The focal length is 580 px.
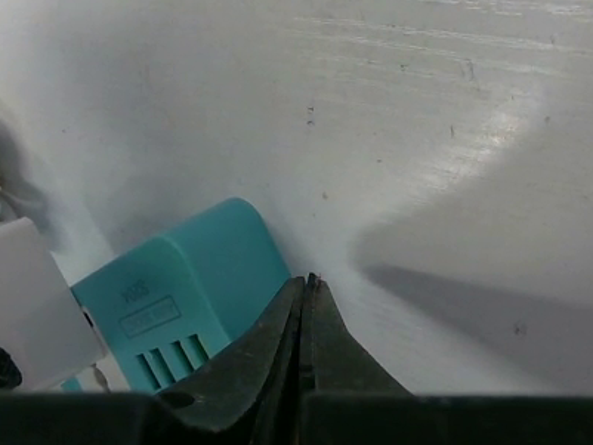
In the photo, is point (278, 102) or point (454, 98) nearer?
point (454, 98)

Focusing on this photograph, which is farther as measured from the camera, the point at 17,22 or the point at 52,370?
the point at 17,22

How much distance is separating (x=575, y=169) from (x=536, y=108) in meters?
0.015

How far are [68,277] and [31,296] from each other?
8.8cm

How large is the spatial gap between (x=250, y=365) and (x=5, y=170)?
0.218 m

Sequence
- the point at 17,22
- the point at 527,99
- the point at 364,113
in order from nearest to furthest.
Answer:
the point at 527,99, the point at 364,113, the point at 17,22

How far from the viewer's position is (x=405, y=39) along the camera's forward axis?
130 mm

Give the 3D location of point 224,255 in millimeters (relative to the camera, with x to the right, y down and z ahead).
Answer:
(-20, 9, 162)

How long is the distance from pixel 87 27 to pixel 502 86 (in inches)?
5.54

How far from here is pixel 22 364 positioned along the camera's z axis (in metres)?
0.173

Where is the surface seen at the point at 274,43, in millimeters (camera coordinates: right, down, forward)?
(-6, -47, 153)

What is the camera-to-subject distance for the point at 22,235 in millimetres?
179

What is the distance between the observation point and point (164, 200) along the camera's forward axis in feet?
0.664

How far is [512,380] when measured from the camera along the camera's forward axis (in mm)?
143

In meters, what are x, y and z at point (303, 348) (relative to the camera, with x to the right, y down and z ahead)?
(0.001, 0.021, 0.098)

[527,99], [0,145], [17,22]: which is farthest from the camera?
[0,145]

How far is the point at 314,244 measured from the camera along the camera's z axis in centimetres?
16.8

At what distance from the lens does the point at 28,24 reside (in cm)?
21.6

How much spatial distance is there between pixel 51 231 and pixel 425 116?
0.187 metres

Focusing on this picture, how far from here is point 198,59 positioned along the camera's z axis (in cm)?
17.1

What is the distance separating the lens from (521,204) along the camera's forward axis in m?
0.127

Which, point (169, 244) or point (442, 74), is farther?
point (169, 244)

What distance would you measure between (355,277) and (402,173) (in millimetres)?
35
